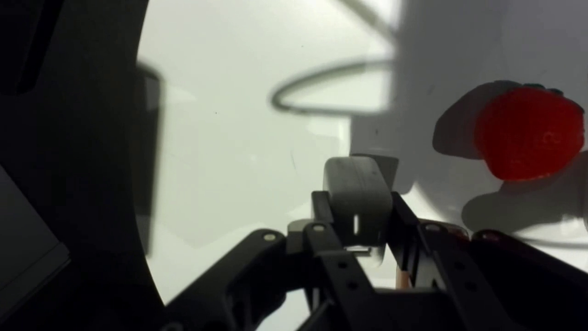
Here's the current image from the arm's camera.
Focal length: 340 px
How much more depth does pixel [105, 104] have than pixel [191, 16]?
Just about 109.0 centimeters.
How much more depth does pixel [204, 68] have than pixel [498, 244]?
Just about 11.2 centimeters.
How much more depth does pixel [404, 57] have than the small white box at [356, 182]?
Just about 2.7 centimeters.
